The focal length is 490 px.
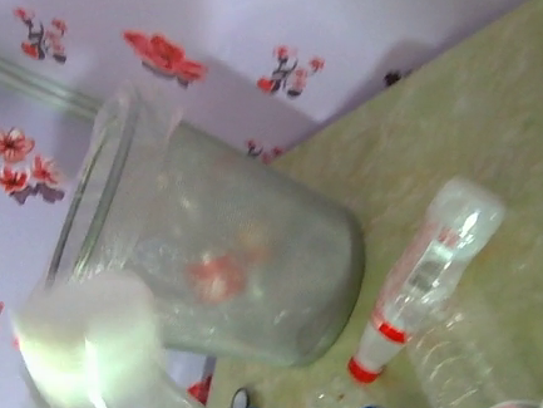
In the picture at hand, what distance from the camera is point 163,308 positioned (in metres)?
0.438

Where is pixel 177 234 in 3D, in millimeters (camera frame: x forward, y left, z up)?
(419, 79, -26)

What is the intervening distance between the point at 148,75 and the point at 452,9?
0.443m

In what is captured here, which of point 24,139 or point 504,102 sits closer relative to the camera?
point 504,102

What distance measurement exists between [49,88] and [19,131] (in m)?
0.083

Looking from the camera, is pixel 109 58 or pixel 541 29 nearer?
pixel 541 29

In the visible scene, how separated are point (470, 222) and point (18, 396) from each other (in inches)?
26.54

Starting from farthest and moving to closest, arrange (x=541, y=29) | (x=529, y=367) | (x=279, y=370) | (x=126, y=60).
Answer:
1. (x=126, y=60)
2. (x=279, y=370)
3. (x=541, y=29)
4. (x=529, y=367)

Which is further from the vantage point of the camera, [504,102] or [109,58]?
[109,58]

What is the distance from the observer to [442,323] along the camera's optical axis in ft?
1.265

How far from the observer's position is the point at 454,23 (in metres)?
0.539

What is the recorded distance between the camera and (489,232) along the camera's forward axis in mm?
367

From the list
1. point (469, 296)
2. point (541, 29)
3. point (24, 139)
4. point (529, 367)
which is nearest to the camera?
point (529, 367)

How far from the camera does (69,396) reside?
114 millimetres

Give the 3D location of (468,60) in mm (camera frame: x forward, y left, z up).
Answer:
(508, -207, 150)

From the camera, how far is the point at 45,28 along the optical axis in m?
0.713

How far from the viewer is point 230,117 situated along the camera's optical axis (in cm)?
81.0

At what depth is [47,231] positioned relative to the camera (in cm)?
78.7

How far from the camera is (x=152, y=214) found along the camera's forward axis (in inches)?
16.15

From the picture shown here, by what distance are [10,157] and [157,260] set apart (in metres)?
0.497

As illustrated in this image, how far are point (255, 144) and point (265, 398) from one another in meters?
0.438

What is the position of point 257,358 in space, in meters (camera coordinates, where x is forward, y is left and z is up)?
(0.530, 0.015, -0.170)

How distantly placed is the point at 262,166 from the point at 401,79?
0.219 metres
